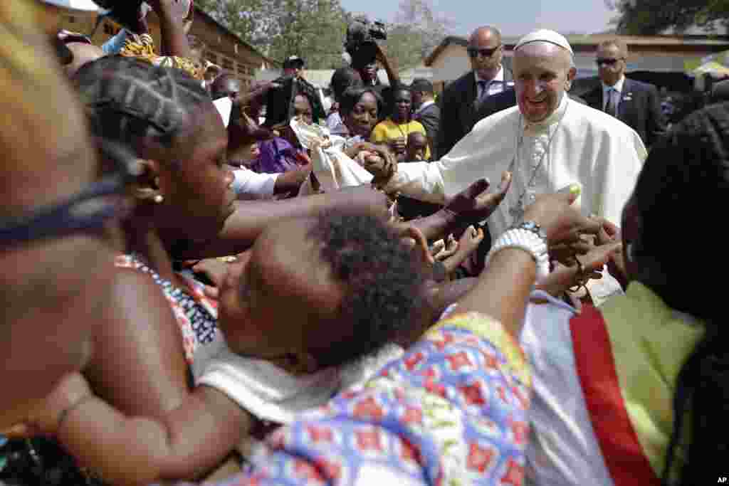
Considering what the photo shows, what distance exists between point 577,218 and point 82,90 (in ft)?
4.14

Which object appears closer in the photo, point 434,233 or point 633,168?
point 434,233

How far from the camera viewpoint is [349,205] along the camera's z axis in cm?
200

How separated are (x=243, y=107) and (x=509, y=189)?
1619 mm

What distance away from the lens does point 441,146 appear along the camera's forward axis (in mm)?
6770

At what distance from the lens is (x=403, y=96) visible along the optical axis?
26.3 feet

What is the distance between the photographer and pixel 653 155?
1342mm

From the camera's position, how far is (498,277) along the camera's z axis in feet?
4.72

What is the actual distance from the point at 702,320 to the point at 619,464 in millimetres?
322

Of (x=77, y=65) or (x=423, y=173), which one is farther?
(x=423, y=173)

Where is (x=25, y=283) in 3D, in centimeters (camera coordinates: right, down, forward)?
(-35, 4, 68)

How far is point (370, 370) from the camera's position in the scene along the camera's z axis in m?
1.29

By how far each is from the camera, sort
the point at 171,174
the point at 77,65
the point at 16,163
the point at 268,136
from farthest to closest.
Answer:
the point at 268,136, the point at 77,65, the point at 171,174, the point at 16,163

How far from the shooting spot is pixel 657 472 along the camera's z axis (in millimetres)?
1214

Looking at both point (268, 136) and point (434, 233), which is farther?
point (268, 136)

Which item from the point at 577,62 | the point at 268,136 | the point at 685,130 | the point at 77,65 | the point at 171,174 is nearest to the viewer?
the point at 685,130

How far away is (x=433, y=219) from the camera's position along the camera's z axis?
7.79 ft

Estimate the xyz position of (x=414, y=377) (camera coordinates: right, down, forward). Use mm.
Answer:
(90, 242, 1185)

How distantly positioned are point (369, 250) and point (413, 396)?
31cm

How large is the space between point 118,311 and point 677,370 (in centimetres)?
109

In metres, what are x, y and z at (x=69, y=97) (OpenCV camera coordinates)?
(-0.33, -0.16, 0.74)

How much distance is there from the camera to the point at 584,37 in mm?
31109

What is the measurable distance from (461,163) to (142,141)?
103 inches
